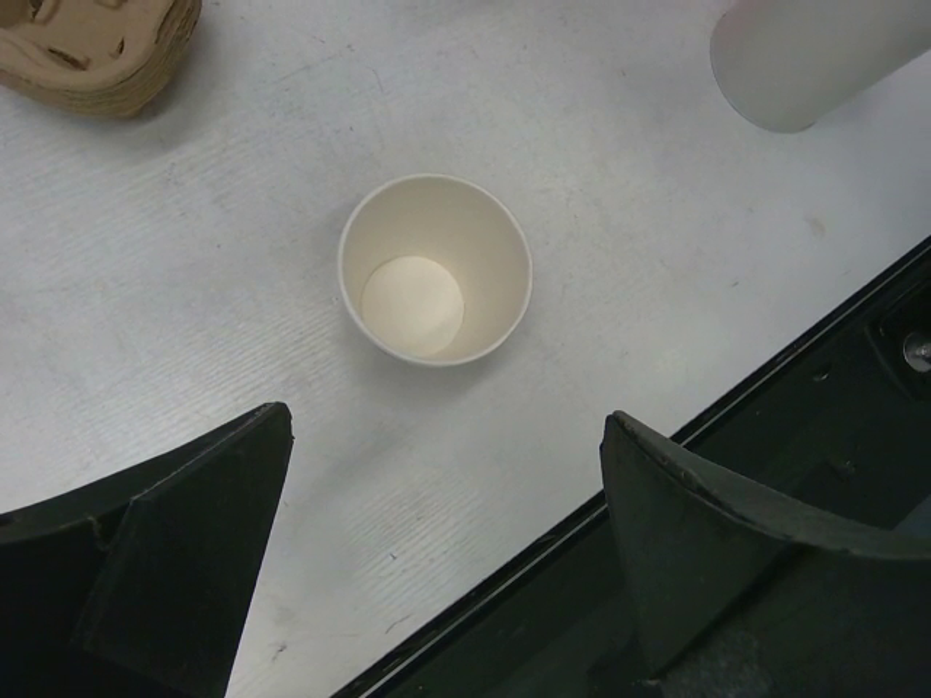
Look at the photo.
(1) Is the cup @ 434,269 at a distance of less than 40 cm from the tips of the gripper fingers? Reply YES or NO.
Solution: YES
